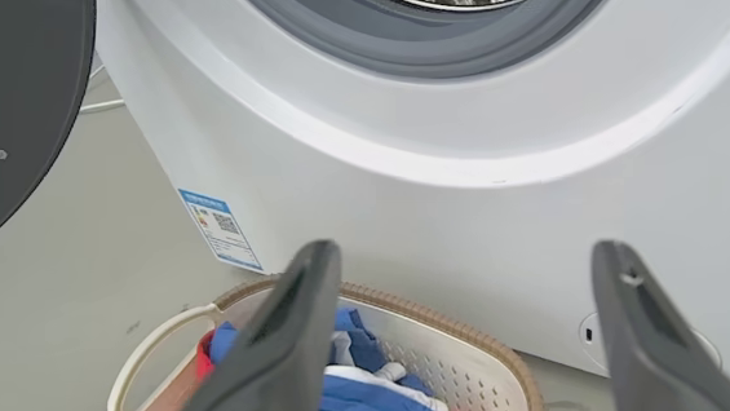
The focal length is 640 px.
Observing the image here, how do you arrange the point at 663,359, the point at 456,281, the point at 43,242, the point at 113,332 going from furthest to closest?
1. the point at 43,242
2. the point at 113,332
3. the point at 456,281
4. the point at 663,359

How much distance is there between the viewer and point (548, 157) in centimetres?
42.3

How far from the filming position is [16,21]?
0.46m

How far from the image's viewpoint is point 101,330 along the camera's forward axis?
2.587ft

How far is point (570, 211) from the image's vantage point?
0.43 meters

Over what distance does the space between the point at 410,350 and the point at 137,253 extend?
1.585 feet

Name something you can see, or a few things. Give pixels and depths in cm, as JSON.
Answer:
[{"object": "basket", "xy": [478, 378], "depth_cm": 48.7}, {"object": "washing machine", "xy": [472, 191], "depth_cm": 46.7}]

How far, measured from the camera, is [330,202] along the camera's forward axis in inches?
22.44

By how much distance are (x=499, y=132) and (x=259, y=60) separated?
0.670ft

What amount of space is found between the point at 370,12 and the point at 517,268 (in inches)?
8.84

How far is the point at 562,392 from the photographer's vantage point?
580mm

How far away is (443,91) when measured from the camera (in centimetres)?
44.2

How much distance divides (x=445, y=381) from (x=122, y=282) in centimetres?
48.8

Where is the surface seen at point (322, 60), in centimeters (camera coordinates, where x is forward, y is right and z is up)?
(48.7, -3.1, 10.7)

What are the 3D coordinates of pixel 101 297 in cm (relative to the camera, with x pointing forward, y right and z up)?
(83.2, -32.1, -11.4)

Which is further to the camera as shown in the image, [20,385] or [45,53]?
[20,385]

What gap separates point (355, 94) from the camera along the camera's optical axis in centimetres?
49.1

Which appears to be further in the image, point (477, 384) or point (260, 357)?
point (477, 384)
